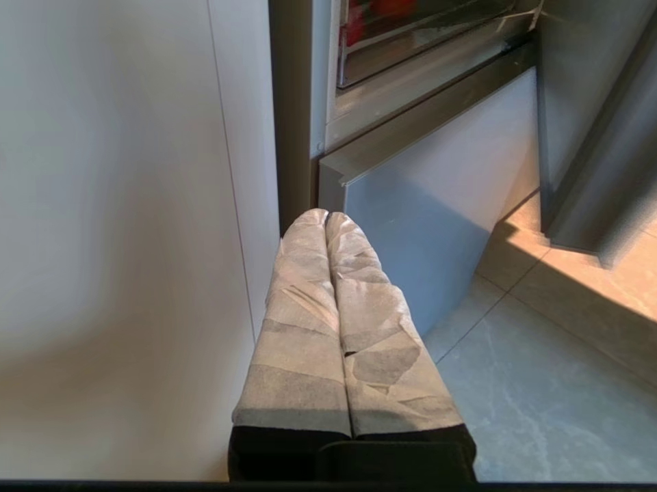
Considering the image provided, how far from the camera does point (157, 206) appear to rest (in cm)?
41.2

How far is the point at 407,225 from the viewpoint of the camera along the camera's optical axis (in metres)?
0.71

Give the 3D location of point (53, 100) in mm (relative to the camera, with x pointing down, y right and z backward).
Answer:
(-101, -191, -291)

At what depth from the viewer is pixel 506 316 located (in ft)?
4.44

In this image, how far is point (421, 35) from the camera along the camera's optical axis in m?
0.66

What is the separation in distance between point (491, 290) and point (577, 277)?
281mm

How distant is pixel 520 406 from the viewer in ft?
3.83

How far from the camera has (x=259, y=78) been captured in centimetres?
43.1

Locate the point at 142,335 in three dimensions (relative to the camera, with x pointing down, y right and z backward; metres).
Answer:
(0.103, -0.215, -0.493)

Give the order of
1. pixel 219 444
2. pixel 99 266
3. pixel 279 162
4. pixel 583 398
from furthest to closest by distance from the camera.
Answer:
pixel 583 398 > pixel 219 444 > pixel 279 162 > pixel 99 266

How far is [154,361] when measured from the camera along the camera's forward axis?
534 mm

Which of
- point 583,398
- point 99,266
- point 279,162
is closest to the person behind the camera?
point 99,266

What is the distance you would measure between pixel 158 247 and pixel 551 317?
4.080 ft

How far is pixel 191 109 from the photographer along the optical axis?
1.265 feet

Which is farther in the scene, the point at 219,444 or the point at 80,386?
the point at 219,444

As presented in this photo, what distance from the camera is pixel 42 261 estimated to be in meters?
0.35

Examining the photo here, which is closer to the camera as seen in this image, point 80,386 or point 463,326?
point 80,386

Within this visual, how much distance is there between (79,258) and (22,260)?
47mm

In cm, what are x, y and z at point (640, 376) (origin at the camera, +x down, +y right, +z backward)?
(34.4, 81.5, -124.0)

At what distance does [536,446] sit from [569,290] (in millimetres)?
528

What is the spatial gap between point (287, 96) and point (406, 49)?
238 millimetres

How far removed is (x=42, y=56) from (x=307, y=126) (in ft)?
0.93

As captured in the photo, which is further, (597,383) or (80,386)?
(597,383)
